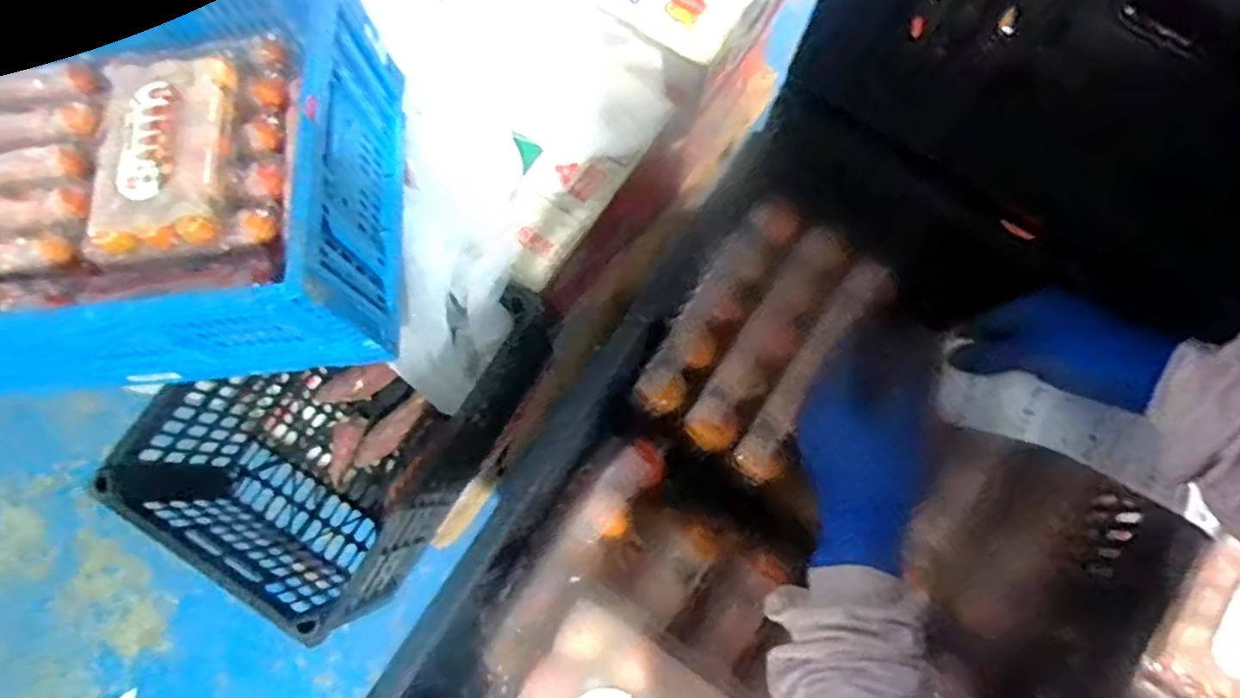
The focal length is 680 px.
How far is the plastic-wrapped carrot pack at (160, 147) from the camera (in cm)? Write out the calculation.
Edge pixels: (171, 57), (153, 259)
Actual size ≈ 20.7 cm
Size in pixels = √((171 - 153)² + (259 - 57)²) = 203 px
Distance = focal length · actual size / size in pixels = 680 · 20.7 / 203 = 69.3 cm
